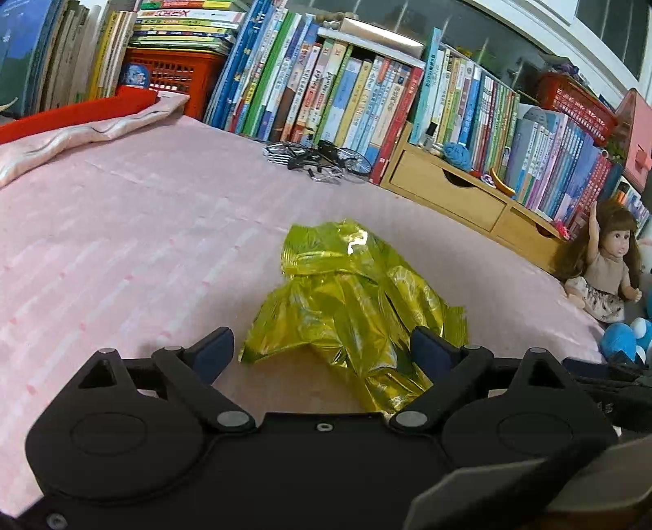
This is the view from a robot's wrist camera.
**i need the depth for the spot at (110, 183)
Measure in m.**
Roughly 0.241 m from the viewpoint.

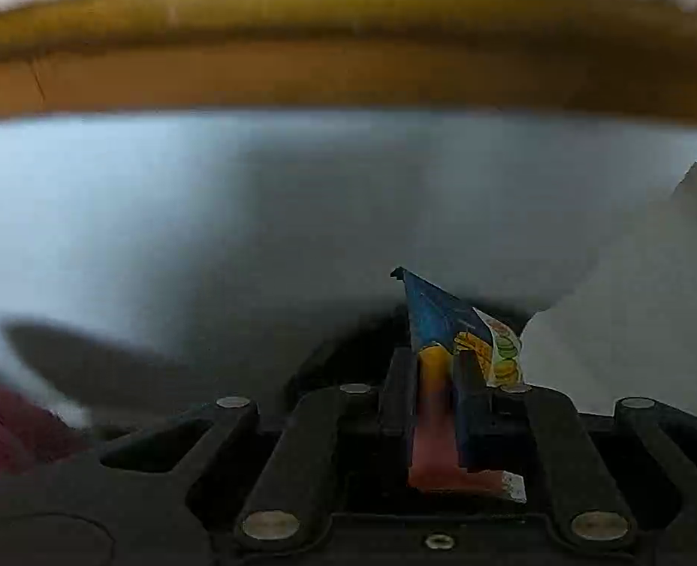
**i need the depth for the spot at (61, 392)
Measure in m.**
Roughly 0.555 m from the viewpoint.

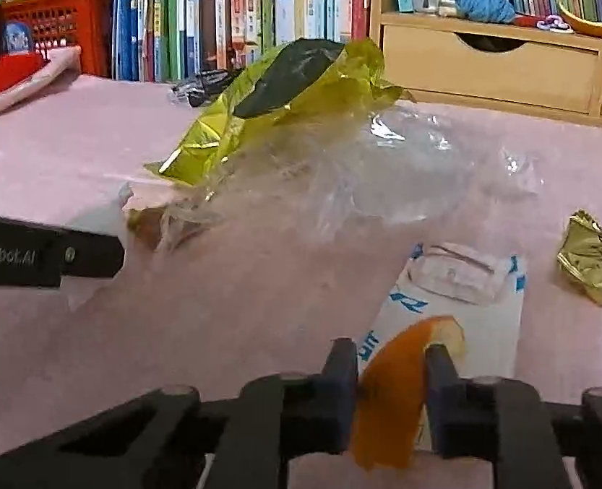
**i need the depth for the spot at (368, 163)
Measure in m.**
Roughly 0.255 m from the viewpoint.

